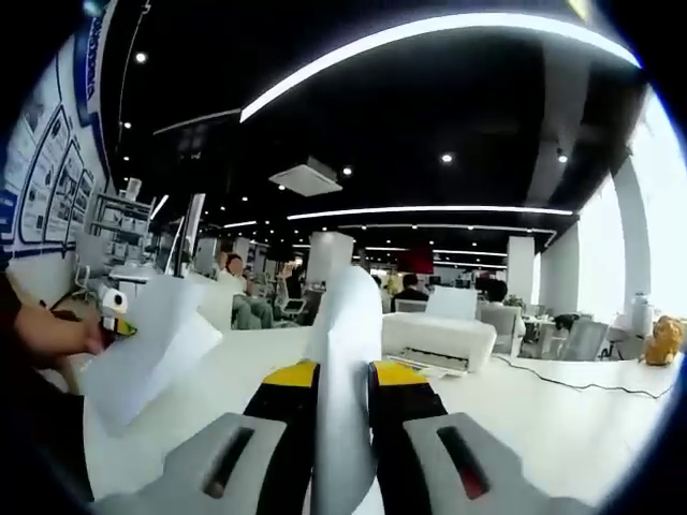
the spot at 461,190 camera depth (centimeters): 340
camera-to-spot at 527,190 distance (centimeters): 263
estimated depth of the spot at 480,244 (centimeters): 493
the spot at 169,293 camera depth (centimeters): 29
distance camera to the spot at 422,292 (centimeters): 240
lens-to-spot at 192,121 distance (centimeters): 68
